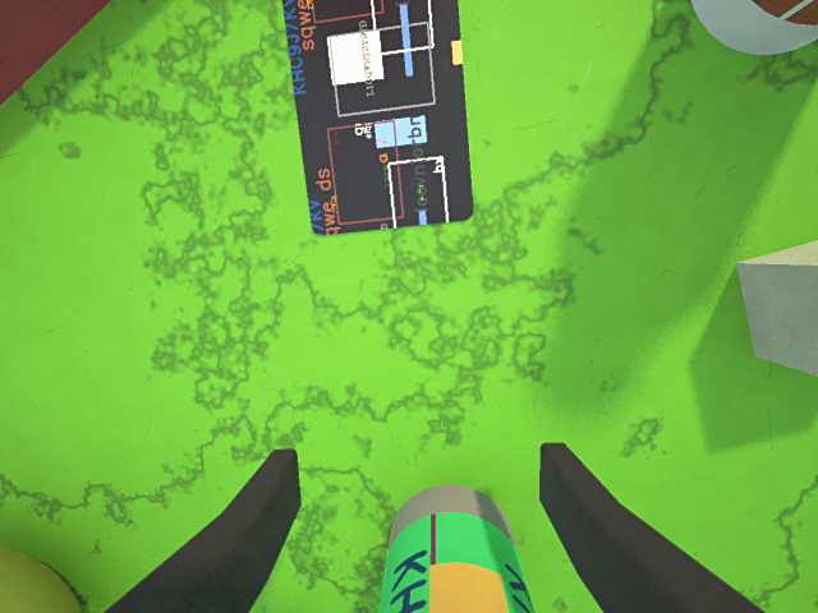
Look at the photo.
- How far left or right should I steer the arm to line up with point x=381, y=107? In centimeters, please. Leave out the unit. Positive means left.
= +1.2
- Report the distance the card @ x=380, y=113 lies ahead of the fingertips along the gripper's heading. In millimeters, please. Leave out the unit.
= 35
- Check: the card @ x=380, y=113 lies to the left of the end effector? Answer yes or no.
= Yes
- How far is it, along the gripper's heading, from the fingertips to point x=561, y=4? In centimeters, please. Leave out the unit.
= 3.3
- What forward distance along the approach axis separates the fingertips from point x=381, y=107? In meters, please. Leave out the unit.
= 0.035
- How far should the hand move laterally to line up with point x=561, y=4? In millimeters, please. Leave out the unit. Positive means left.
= -43
